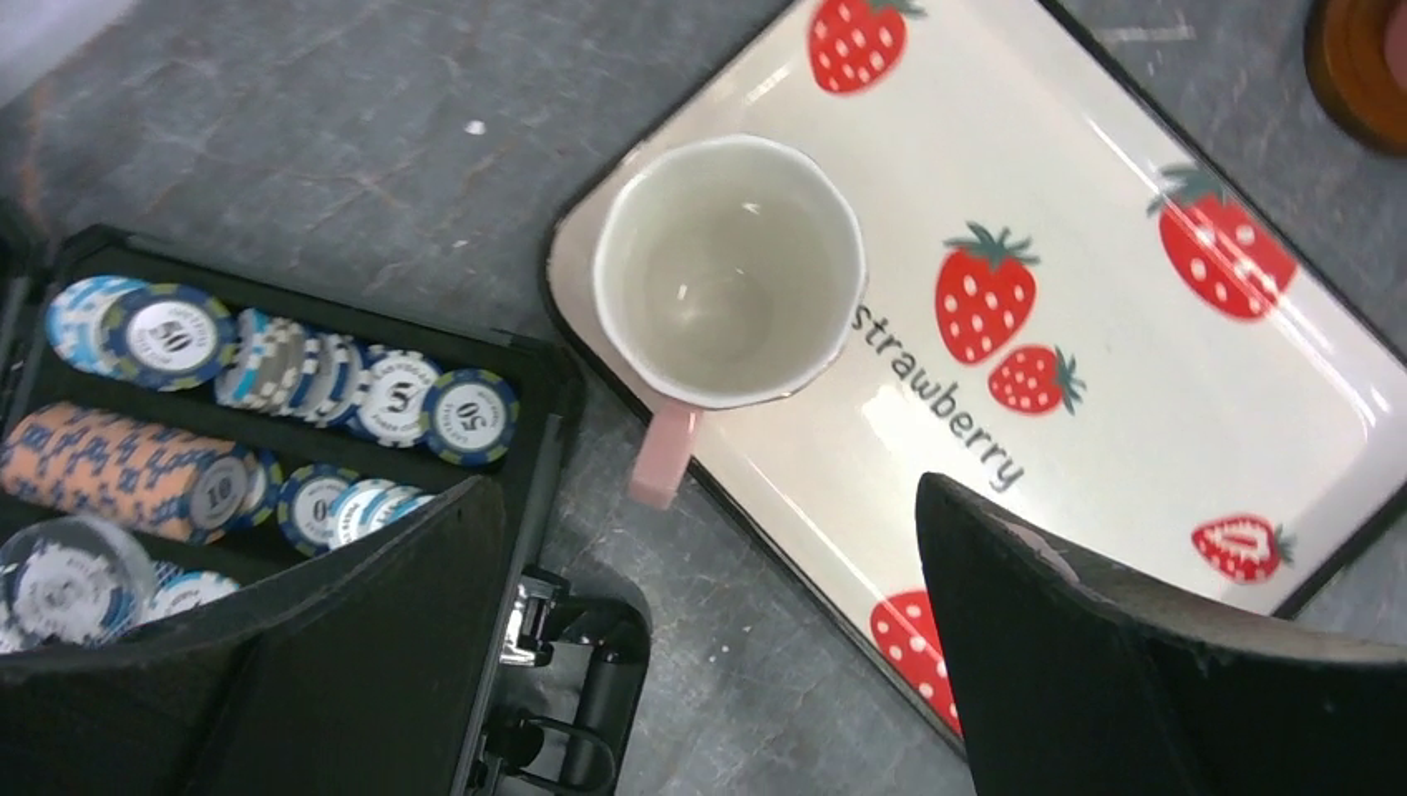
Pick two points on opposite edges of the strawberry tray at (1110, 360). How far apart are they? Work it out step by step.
Real size: about 26.4 cm
Edges: (779, 555), (1198, 153)
Apparent size = sqrt((1198 - 779)^2 + (555 - 153)^2) = 581 px
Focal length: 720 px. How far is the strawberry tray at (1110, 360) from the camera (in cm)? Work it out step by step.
Depth = focal length * real size / apparent size = 720 * 26.4 / 581 = 32.7 cm
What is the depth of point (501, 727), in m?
0.288
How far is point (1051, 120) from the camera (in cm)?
33.3
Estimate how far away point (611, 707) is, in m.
0.303
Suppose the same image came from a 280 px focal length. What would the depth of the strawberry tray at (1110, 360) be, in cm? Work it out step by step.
Depth = focal length * real size / apparent size = 280 * 26.4 / 581 = 12.7 cm
